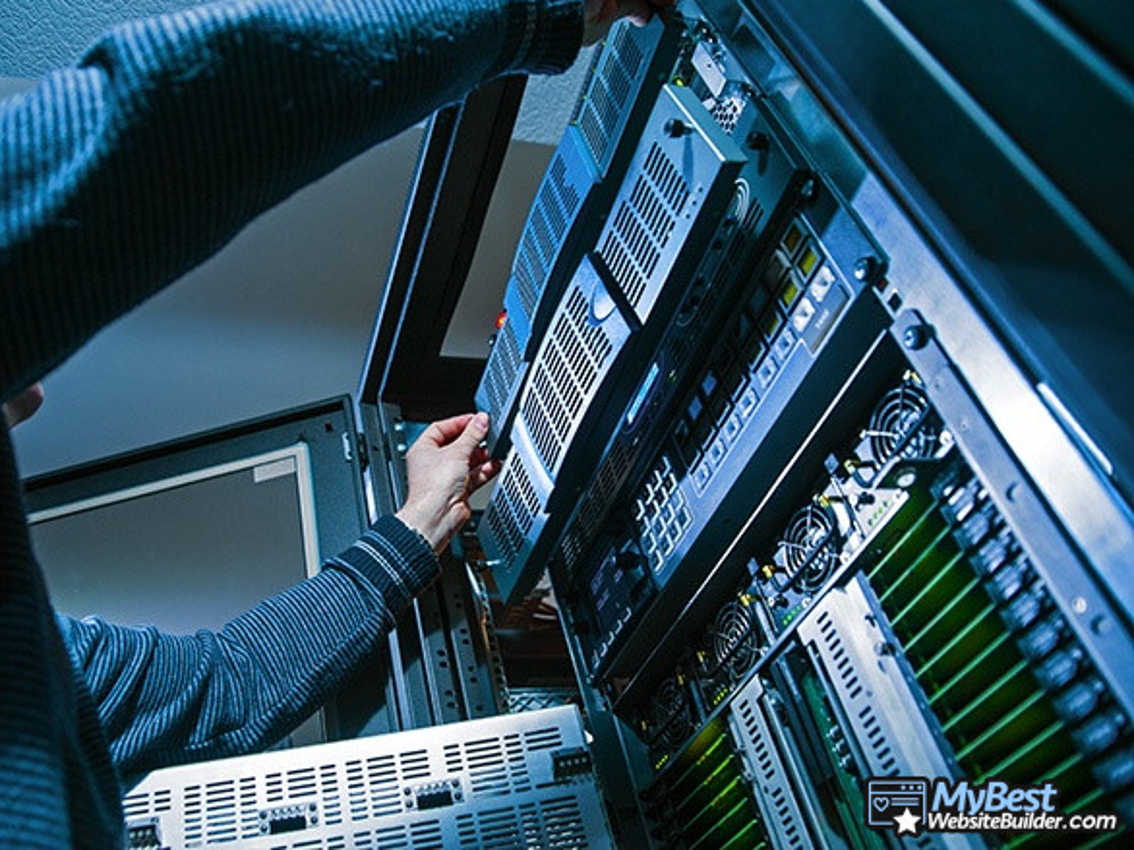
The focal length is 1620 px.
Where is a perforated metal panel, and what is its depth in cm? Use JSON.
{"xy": [387, 792], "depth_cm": 147.3}
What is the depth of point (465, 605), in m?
1.72
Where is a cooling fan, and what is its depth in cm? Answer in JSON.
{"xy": [809, 548], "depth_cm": 126.8}
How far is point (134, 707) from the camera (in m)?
1.51
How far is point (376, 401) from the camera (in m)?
1.89
